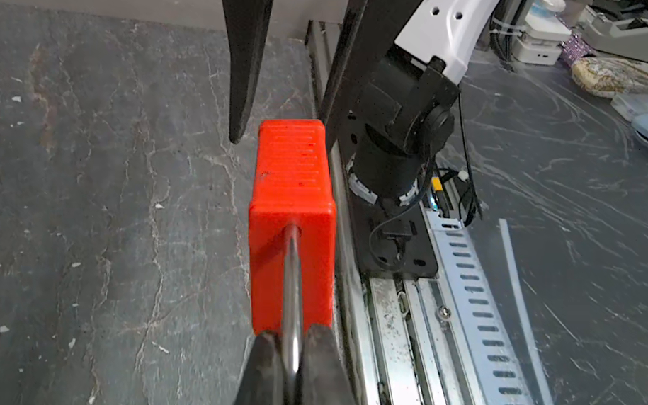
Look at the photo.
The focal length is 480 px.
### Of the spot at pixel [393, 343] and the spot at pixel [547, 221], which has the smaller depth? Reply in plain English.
The nearer to the camera, of the spot at pixel [393, 343] and the spot at pixel [547, 221], is the spot at pixel [393, 343].

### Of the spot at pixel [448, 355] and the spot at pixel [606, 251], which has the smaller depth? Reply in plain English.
The nearer to the camera, of the spot at pixel [448, 355] and the spot at pixel [606, 251], is the spot at pixel [448, 355].

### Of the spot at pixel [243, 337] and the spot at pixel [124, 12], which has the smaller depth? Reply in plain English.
The nearer to the camera, of the spot at pixel [243, 337] and the spot at pixel [124, 12], is the spot at pixel [243, 337].

